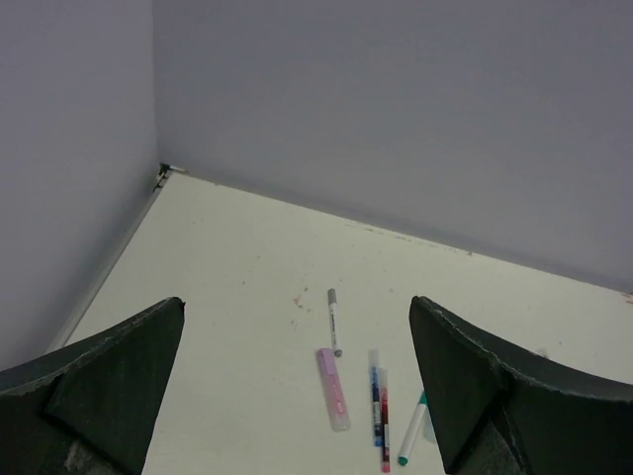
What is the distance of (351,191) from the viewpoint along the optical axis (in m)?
0.80

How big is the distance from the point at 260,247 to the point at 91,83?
1.167 ft

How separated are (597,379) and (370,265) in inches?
26.52

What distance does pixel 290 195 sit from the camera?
0.82 m

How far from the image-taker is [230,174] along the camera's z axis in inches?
31.52

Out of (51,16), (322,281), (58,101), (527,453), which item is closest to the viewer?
(527,453)

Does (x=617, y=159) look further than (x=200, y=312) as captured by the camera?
Yes

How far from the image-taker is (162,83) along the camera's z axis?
675mm

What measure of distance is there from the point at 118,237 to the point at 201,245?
0.14 meters

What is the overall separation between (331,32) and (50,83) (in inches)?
15.12

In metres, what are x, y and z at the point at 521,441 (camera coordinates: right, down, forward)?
(0.037, 0.038, 0.072)

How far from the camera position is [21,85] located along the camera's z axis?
37.6cm

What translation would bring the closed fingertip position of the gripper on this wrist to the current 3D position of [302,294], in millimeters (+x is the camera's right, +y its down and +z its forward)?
(-27, 68, 512)

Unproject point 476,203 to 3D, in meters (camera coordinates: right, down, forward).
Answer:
(0.314, -0.076, 0.786)

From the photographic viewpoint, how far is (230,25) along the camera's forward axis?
0.59 m

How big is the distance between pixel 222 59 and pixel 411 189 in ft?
1.39

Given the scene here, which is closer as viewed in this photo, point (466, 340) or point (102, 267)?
point (466, 340)

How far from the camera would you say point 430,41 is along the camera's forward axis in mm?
579

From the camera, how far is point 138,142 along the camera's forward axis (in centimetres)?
67.9

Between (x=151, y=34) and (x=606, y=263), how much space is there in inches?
40.49

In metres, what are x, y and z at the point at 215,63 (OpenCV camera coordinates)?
(-0.180, -0.295, 0.640)

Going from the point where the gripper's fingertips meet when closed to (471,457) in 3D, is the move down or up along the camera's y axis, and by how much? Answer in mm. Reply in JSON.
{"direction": "down", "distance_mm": 29}

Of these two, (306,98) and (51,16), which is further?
(306,98)

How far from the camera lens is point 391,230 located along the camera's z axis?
2.777 ft

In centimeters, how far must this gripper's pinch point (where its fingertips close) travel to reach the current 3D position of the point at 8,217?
41.9

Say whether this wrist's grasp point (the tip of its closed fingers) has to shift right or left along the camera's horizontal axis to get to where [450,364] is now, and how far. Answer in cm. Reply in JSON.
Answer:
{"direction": "right", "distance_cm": 4.4}

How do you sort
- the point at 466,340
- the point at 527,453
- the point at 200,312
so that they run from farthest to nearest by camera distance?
1. the point at 200,312
2. the point at 466,340
3. the point at 527,453
